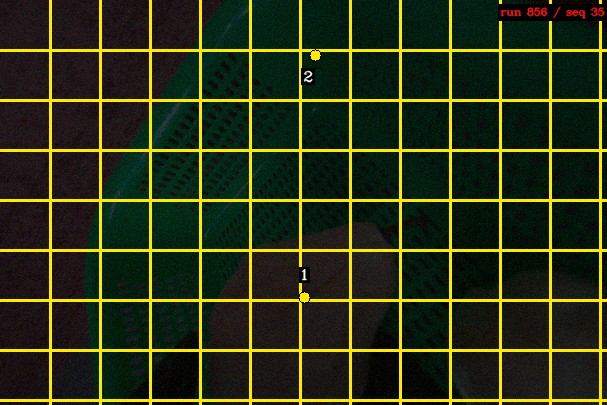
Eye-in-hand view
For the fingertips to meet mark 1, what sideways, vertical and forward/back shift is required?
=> right 0.9 cm, up 2.3 cm, forward 0.1 cm
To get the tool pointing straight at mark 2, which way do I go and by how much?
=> right 2.5 cm, up 10.1 cm
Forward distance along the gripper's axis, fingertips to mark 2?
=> 13.5 cm
